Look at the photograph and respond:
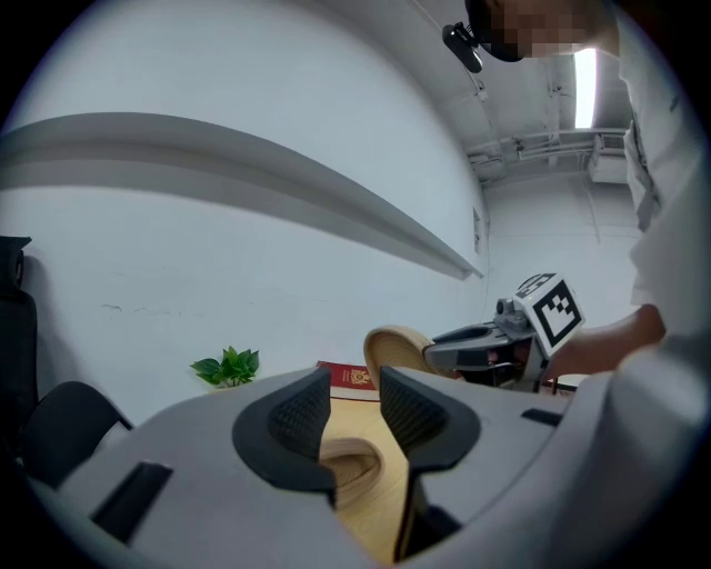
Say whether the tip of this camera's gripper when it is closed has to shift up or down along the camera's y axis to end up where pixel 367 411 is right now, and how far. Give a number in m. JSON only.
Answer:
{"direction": "down", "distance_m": 0.353}

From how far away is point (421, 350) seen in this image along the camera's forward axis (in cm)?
20.1

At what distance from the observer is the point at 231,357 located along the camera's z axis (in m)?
0.45

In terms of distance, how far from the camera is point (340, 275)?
73.2 cm

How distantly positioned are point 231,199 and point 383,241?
73.2 cm

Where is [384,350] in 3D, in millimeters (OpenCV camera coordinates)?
(48, 110, 265)

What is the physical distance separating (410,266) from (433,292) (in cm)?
43.9

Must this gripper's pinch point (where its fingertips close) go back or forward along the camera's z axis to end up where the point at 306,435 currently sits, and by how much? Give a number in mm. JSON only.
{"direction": "back", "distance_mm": 30}

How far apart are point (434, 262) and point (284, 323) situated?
4.123ft

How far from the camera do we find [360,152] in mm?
560

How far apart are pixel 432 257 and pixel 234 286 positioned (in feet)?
4.46

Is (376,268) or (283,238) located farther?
(376,268)

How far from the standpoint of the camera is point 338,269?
72.3 centimetres

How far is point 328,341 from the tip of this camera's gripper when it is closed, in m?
0.64

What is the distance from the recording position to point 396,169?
0.71 m

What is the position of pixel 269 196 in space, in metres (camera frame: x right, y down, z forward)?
(-0.305, -0.312, 0.514)

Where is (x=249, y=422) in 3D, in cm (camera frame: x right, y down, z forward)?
(-4.3, 5.6, 4.9)

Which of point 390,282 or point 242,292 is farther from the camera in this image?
point 390,282

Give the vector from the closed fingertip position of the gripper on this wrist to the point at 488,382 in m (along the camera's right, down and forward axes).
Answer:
(0.157, 0.070, 0.049)

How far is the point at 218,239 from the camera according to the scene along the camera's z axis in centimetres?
42.4

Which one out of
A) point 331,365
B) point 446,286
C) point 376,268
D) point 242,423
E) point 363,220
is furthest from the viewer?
point 446,286

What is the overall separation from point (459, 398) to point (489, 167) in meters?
3.35

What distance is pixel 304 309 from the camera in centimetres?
63.1

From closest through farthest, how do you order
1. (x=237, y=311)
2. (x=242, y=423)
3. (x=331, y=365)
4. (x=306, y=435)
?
(x=242, y=423) < (x=306, y=435) < (x=237, y=311) < (x=331, y=365)

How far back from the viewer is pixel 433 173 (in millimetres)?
999

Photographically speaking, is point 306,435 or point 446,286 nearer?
point 306,435

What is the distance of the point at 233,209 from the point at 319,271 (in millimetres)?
382
